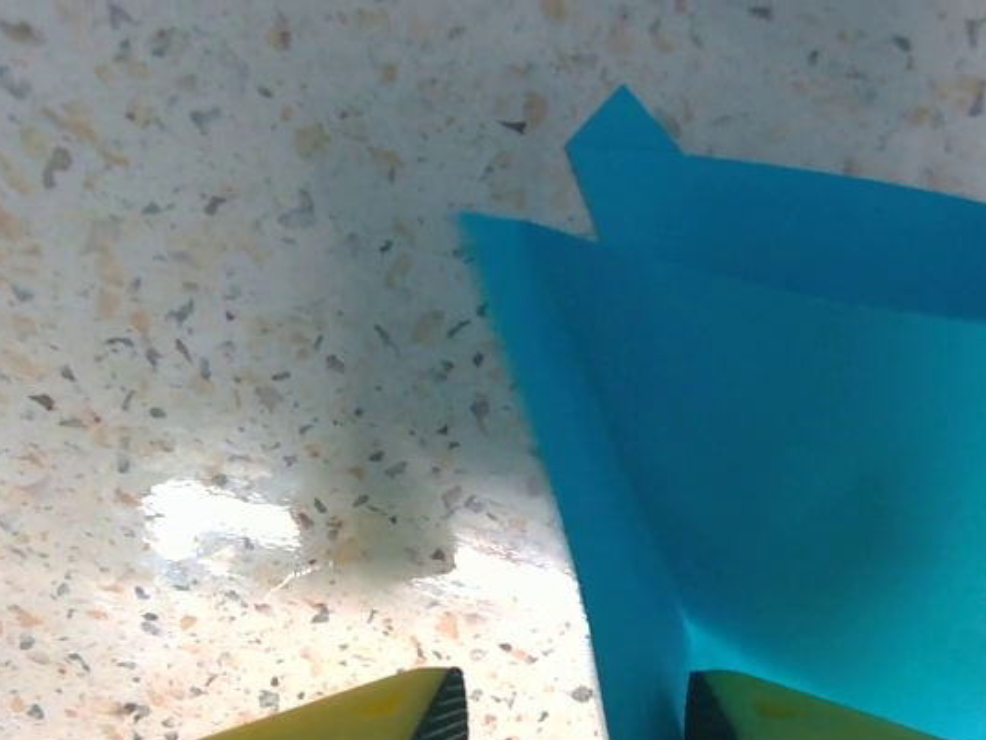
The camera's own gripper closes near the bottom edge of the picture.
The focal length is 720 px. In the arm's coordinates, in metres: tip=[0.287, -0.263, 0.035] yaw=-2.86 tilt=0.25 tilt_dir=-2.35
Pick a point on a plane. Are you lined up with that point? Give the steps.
Plane: pixel (841, 424)
Where the gripper would land: (542, 602)
Error right in the image ≈ 0.043 m
Error up in the image ≈ 0.030 m
Image right, in the arm's axes = (cos(yaw), sin(yaw)) = (cos(-2.86), sin(-2.86)) = (-0.961, -0.278)
Image up, in the arm's axes = (-sin(yaw), cos(yaw)) = (0.278, -0.961)
Move = error right × image right + error up × image up = 0.043 × (-0.961, -0.278) + 0.030 × (0.278, -0.961) = (-0.033, -0.041) m
New position = tip + move = (0.287, -0.263) + (-0.033, -0.041) = (0.254, -0.304) m
Length of the move = √((-0.033)² + (-0.041)²) = 0.053 m
Lined up (within 0.02 m)? 0.053 ≥ 0.02, so no
